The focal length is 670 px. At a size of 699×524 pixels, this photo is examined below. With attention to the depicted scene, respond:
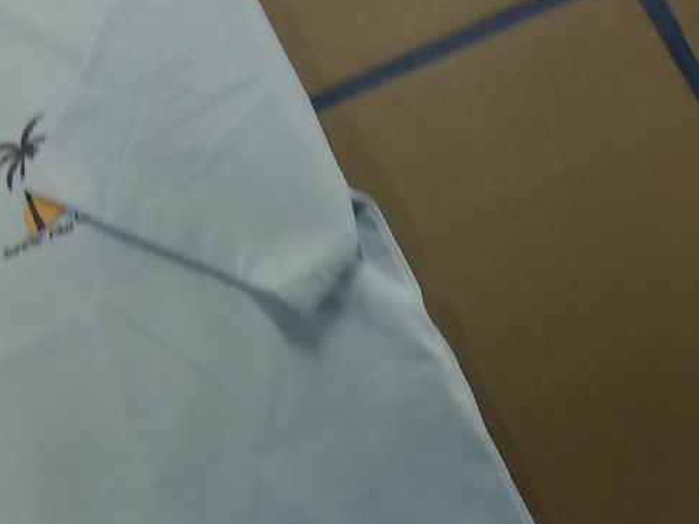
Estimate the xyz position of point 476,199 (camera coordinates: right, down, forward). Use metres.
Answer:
(0.056, -0.028, 0.298)

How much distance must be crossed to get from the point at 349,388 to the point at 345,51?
16.3cm

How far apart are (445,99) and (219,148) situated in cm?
11.0

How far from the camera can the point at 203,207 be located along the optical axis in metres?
0.318

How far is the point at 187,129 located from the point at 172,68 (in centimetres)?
3.5

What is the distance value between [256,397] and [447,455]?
0.085 m

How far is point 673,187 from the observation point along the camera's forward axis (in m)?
0.284

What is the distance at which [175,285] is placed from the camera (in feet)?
1.025

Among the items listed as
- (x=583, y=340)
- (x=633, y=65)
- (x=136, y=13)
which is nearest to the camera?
(x=583, y=340)

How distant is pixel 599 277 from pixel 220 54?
20.8cm

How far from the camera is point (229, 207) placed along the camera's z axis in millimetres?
316

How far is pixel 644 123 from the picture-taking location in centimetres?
29.2

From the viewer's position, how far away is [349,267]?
0.983 ft

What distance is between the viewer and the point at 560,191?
292 mm

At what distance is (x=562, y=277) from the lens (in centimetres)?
28.3

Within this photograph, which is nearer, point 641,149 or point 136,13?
point 641,149

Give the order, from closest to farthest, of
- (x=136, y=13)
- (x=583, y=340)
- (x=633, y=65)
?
(x=583, y=340) < (x=633, y=65) < (x=136, y=13)

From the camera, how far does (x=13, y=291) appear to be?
329mm

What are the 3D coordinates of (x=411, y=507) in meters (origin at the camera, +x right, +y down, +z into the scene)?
(0.025, 0.099, 0.269)

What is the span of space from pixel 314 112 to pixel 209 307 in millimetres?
106

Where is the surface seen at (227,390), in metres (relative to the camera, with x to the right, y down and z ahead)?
(-0.054, 0.057, 0.296)

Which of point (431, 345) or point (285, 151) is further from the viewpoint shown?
point (285, 151)

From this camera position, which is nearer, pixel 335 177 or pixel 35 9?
pixel 335 177
